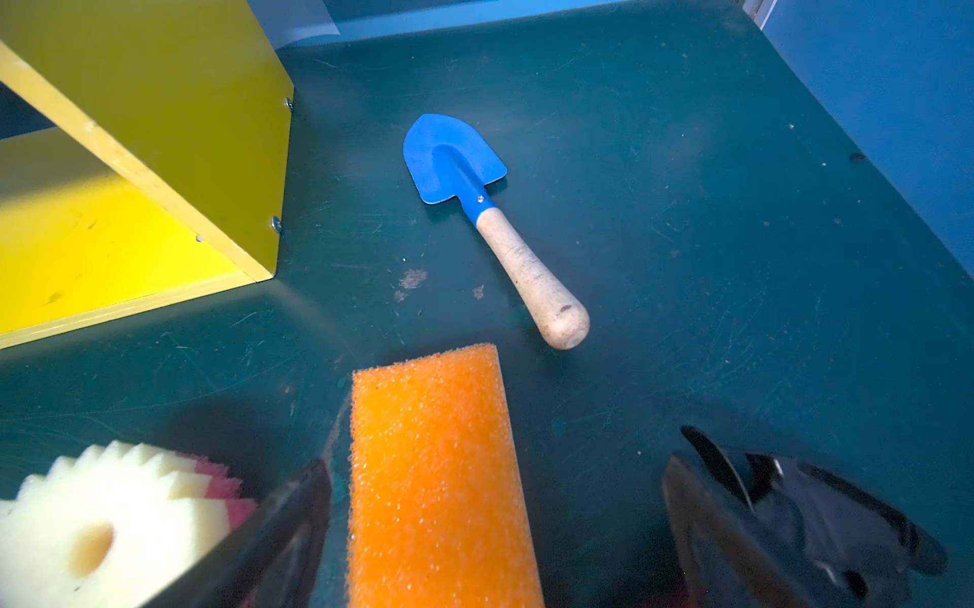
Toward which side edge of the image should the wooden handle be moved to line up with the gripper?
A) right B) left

B) left

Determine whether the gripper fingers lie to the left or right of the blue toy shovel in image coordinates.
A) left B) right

B) right

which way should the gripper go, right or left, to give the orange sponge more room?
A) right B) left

A) right

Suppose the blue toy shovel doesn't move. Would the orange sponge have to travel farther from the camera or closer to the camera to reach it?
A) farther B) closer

A) farther

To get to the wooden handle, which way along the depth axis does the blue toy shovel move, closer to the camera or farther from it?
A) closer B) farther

A) closer

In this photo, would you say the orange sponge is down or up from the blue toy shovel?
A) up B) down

B) down

